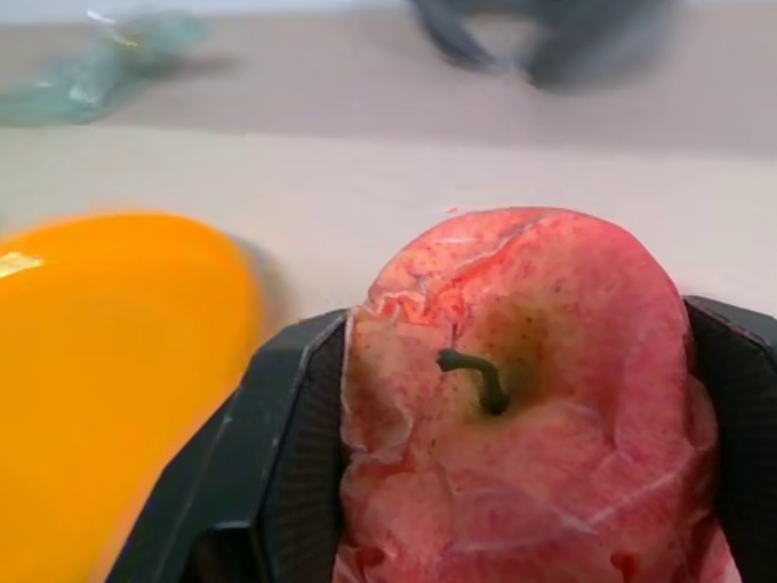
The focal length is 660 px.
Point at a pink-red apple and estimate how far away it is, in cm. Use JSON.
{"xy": [535, 544], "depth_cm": 6.9}
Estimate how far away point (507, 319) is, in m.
0.09
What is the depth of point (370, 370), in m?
0.09
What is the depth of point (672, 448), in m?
0.07
